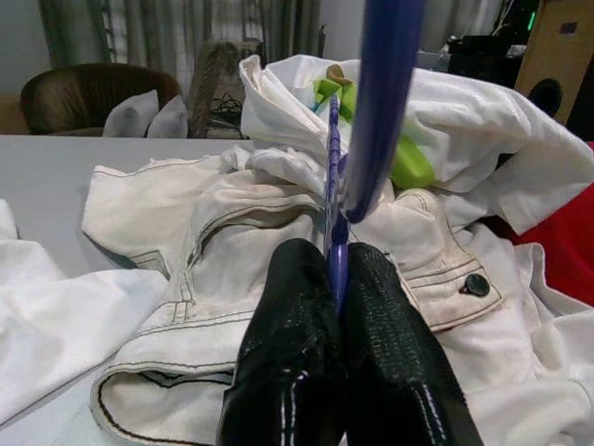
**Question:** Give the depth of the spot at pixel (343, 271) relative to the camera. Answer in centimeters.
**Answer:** About 8.0 centimeters

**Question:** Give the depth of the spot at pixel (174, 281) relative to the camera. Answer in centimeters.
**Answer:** About 26.3 centimeters

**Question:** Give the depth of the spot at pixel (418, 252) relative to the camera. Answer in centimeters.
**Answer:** About 23.9 centimeters

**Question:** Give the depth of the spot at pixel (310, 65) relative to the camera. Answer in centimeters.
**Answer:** About 38.4 centimeters

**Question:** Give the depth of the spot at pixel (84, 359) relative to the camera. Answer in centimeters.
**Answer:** About 23.6 centimeters

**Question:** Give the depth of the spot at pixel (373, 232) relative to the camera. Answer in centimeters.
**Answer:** About 23.9 centimeters

